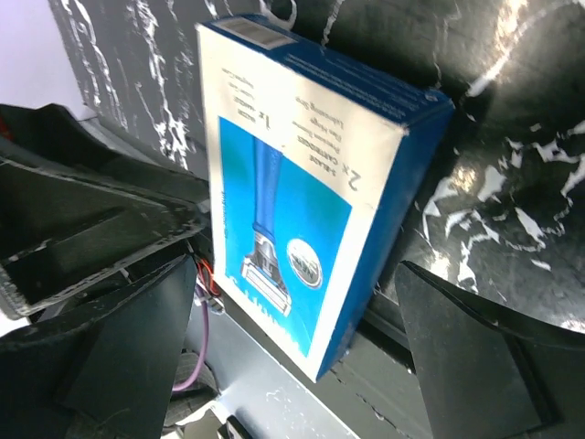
**Can you confirm the jaws are lined up with the box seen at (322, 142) to within 2 centimetres?**
No.

**Along the gripper's pointing direction, would the box lie beyond a 1 centimetre advance?**
Yes.

